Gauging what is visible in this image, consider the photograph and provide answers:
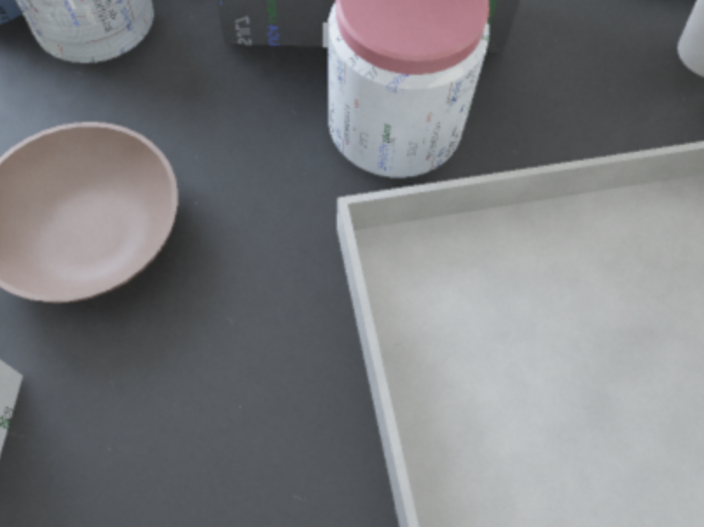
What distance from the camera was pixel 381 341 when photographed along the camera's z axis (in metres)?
0.399

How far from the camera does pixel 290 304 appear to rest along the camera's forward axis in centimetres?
41.0

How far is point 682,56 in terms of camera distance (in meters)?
0.497

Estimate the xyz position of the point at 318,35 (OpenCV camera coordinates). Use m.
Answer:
(-0.023, -0.161, 0.483)

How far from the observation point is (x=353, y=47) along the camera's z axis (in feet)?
1.179

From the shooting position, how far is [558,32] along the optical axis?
0.506m

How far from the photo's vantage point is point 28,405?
381mm

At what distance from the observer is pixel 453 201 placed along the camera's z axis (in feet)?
1.377

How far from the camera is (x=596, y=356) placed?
39.9cm

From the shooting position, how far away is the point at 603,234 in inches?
17.02

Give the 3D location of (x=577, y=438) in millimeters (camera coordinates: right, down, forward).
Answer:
(121, 93, 380)

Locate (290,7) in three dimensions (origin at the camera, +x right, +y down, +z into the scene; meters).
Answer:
(-0.041, -0.173, 0.459)
